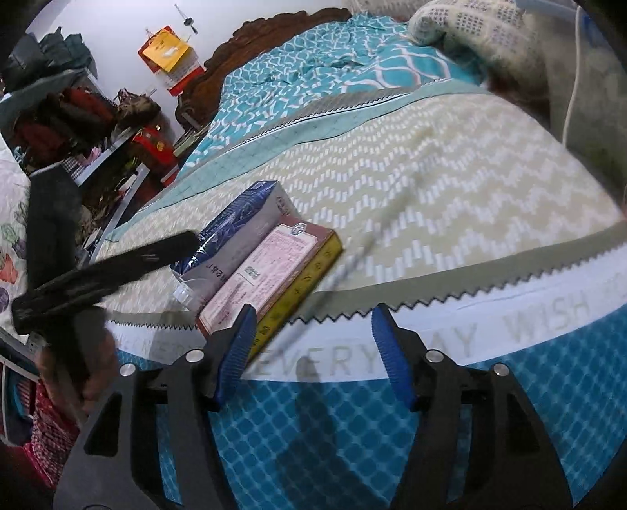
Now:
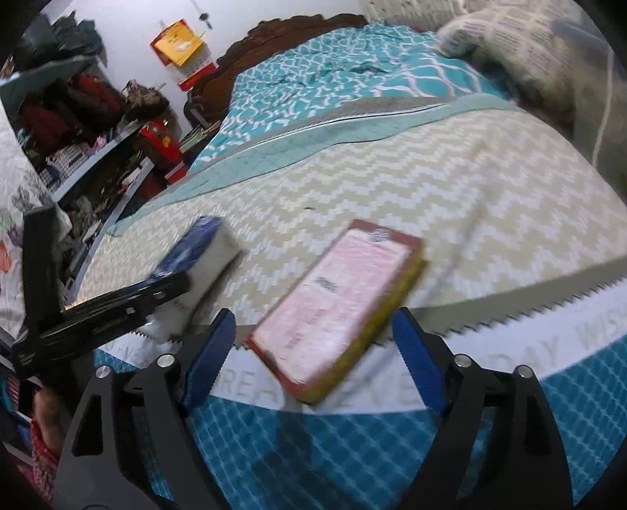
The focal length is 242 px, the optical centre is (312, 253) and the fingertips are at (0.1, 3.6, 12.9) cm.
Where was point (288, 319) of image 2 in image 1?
[223, 301]
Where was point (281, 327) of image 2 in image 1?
[218, 308]
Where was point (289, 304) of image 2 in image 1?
[224, 289]
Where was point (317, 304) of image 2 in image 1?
[243, 289]
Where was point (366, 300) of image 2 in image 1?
[275, 284]
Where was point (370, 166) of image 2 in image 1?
[321, 164]
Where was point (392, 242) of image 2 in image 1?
[306, 234]
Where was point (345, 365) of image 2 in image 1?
[261, 338]
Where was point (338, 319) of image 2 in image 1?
[254, 301]
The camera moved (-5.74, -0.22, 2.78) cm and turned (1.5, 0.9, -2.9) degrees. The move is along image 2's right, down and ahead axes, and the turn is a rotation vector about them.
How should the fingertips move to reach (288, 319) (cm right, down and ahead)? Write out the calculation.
In image 1: (223, 301)
Lens distortion: too large to triangulate
Depth by eye ≈ 14.0 cm
Right of the camera = (x - centre x) * depth / focal length = (288 - 312) * 14.0 / 242 = -1.4 cm
Down from the camera = (y - centre y) * depth / focal length = (319 - 253) * 14.0 / 242 = 3.8 cm
From the fingertips = (right, down, depth) - fingertips = (-1.4, 3.8, 14.0) - (0.1, 3.6, 12.9) = (-1.5, 0.2, 1.1) cm
Would the fingertips close on that exact spot? maybe
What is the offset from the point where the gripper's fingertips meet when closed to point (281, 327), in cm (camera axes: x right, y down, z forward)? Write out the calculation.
In image 1: (218, 308)
Lens distortion: too large to triangulate
Depth by eye ≈ 13.8 cm
Right of the camera ≈ -1.9 cm
Down from the camera ≈ 4.4 cm
From the fingertips = (right, down, depth) - fingertips = (-1.9, 4.4, 13.8) - (0.1, 3.6, 12.9) = (-2.0, 0.8, 0.9) cm
Would the fingertips close on that exact spot? maybe
